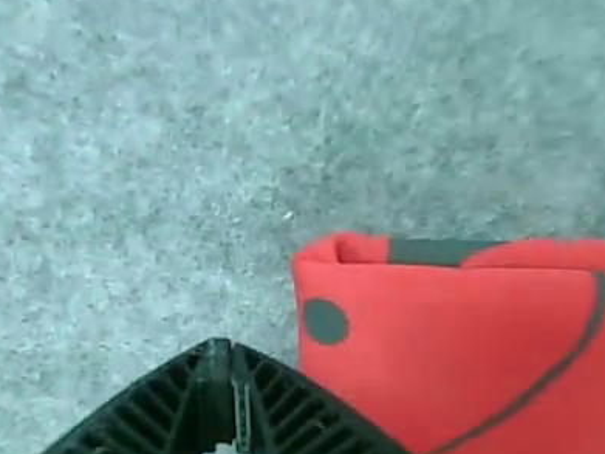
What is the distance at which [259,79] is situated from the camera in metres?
0.14

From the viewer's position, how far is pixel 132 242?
141mm

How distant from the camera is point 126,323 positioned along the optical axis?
5.72 inches

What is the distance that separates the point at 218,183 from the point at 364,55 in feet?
0.12

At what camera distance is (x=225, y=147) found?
139 mm

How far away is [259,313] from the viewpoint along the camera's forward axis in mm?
148

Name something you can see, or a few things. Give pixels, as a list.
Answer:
- folded red shirt (529,394)

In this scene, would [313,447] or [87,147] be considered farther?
[87,147]

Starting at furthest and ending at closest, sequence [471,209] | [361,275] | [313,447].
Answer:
[471,209] → [361,275] → [313,447]

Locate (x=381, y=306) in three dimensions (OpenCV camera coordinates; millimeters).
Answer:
(14, 14, 127)

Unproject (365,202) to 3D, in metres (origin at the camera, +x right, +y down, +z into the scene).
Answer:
(0.013, -0.005, 0.145)

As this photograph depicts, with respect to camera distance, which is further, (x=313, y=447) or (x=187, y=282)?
(x=187, y=282)

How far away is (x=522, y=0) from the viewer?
13.9cm

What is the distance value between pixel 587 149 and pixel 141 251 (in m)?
0.09

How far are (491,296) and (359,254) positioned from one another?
2.6 centimetres

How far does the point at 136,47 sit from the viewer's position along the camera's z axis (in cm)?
13.3

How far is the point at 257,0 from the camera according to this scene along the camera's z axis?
0.437 feet
